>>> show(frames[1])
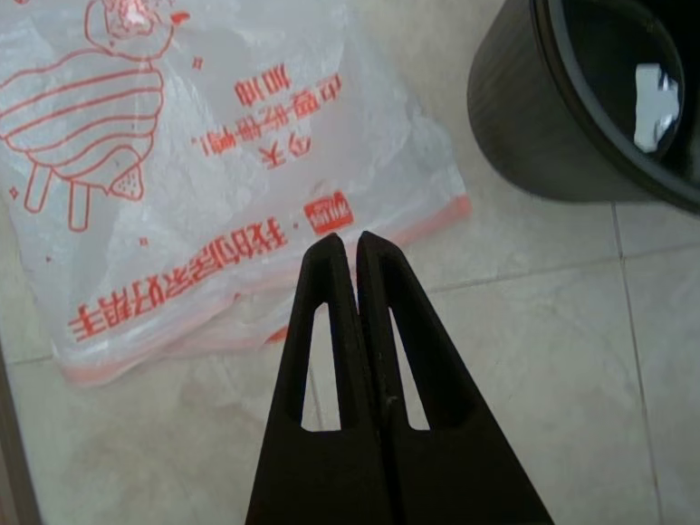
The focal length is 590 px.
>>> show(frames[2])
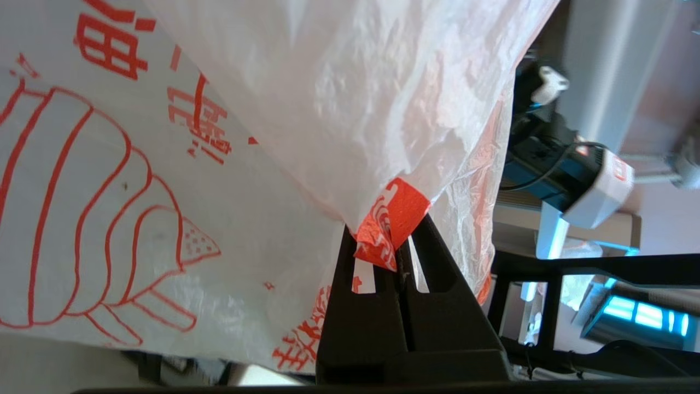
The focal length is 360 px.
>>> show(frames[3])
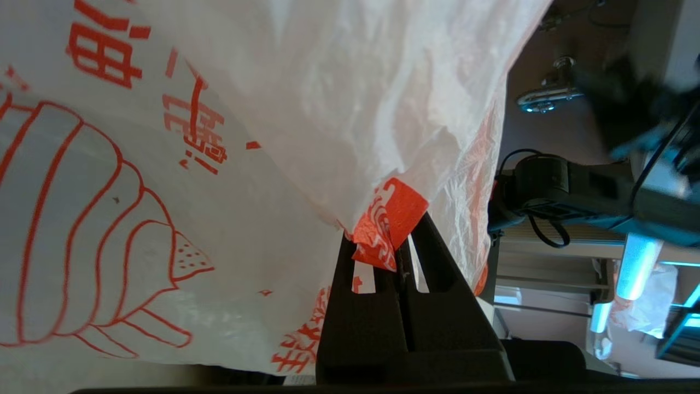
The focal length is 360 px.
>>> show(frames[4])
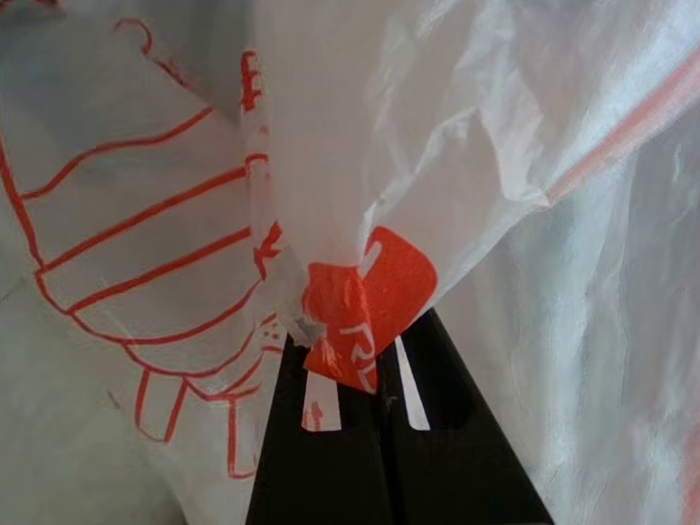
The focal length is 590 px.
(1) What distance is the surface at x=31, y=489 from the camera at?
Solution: 19.0 inches
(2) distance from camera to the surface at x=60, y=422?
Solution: 19.2 inches
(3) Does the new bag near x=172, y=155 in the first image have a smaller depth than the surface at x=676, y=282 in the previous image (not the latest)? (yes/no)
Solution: Yes
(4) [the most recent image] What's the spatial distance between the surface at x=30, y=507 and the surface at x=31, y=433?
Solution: 2.8 inches
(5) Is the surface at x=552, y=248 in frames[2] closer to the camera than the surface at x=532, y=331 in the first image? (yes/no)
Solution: No
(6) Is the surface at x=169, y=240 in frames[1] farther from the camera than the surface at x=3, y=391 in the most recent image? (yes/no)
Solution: Yes
